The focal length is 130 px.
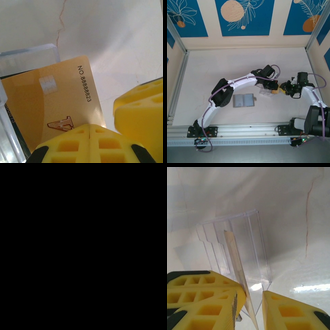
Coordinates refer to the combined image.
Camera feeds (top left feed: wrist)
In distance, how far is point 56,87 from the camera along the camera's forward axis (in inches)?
3.28

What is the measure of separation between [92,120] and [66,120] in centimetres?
1.7

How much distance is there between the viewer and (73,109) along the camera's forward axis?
0.281 feet

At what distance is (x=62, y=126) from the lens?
0.09 meters

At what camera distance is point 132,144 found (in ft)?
0.20

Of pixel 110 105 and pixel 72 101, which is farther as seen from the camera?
pixel 110 105

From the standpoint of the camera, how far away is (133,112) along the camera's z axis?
7.2 centimetres

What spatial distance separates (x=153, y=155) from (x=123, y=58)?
187 millimetres

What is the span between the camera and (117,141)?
0.07m

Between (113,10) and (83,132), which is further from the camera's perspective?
(113,10)

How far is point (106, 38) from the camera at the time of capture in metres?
0.20

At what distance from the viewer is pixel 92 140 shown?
0.219ft

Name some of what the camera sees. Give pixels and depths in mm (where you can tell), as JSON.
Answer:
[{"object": "orange card", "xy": [57, 102], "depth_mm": 85}, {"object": "clear box", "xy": [26, 52]}]

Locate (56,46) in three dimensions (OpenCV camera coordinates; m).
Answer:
(-0.027, -0.038, 0.149)

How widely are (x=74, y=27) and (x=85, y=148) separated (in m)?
0.14

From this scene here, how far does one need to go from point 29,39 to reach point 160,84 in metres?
0.12

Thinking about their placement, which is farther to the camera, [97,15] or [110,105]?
[110,105]

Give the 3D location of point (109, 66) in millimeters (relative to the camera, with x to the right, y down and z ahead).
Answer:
(44, -23, 208)
